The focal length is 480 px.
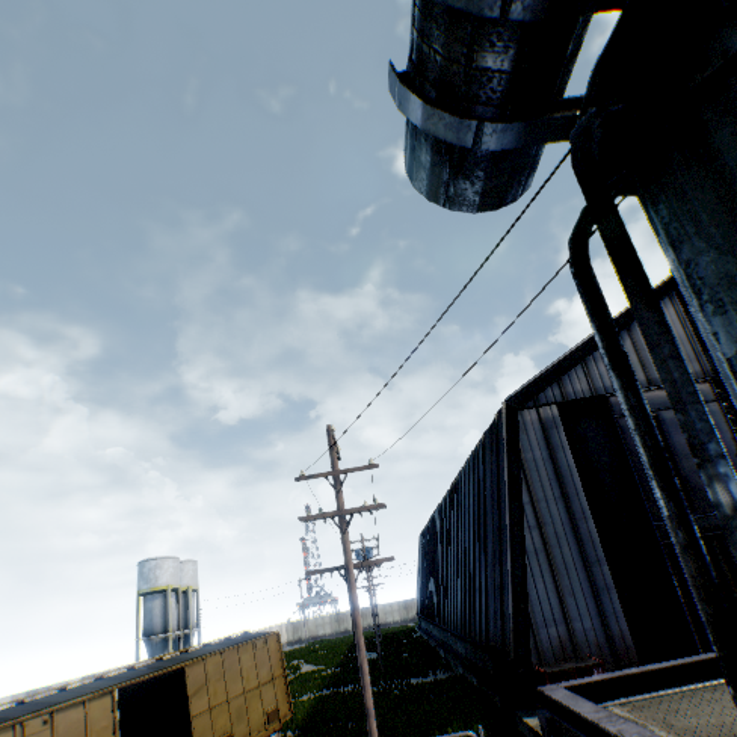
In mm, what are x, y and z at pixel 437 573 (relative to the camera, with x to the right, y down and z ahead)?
(5864, 17574, 39393)

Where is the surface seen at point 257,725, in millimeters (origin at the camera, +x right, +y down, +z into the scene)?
(-4077, 13228, 16723)

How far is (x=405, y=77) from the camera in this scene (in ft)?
8.20

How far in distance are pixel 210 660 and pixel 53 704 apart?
17.8 ft

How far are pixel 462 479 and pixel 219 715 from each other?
18.5m

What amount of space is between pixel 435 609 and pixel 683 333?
2954 cm

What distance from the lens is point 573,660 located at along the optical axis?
15.4 m

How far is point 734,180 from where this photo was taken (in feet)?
5.21

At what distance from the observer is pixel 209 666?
52.8 ft

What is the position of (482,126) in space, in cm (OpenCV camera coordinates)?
(52, -108, 229)

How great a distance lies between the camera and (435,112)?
2.33 m

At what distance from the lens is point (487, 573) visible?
21.0 meters

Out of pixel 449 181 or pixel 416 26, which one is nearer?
pixel 416 26

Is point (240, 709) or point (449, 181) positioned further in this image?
point (240, 709)

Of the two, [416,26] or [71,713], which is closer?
[416,26]

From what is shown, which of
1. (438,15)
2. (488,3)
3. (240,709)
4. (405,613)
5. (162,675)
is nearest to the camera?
(488,3)

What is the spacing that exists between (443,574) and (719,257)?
124ft

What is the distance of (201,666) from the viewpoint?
1586 centimetres

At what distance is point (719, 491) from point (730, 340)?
63 centimetres

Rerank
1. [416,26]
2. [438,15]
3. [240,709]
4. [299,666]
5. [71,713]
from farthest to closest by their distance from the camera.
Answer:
[299,666], [240,709], [71,713], [416,26], [438,15]

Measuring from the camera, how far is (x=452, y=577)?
31174 millimetres

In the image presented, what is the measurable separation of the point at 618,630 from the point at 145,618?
1882 inches

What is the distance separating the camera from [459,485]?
98.1 ft
